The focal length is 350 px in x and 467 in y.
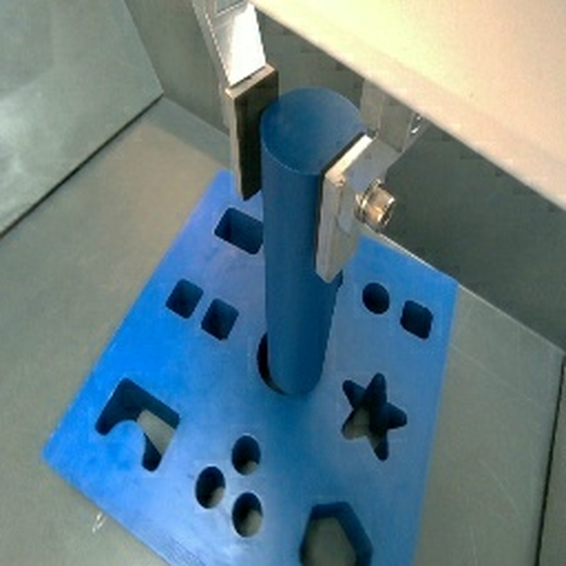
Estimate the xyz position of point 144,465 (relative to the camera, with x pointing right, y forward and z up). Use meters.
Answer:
(-0.086, 0.223, -0.089)

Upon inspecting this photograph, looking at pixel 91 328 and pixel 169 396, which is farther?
pixel 91 328

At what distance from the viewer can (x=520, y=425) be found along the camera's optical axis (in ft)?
0.93

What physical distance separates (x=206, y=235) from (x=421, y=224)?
210 millimetres

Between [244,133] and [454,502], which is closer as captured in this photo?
[244,133]

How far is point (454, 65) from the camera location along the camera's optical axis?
64 millimetres

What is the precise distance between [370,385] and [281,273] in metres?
0.14

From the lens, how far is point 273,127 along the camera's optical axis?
0.413 feet

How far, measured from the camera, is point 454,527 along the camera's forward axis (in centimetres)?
25.1

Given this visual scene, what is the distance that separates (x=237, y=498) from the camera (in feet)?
0.70

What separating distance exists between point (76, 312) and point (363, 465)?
27.4 centimetres

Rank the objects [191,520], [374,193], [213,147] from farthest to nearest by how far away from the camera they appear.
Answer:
[213,147], [191,520], [374,193]

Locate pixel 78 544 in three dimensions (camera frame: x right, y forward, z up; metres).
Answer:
(-0.140, 0.242, -0.140)

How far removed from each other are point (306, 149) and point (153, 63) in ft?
1.38

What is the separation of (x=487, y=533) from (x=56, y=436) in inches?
12.05

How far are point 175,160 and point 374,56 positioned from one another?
1.240ft

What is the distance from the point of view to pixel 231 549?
0.20 metres

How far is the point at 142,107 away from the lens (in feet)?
1.48

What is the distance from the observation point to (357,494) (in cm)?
21.3

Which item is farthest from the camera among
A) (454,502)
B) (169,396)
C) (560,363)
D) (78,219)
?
(78,219)

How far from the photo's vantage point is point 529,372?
30.4 centimetres

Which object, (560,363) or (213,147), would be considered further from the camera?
(213,147)

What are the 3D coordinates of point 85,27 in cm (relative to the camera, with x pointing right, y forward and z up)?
(-23.2, 41.3, 23.2)
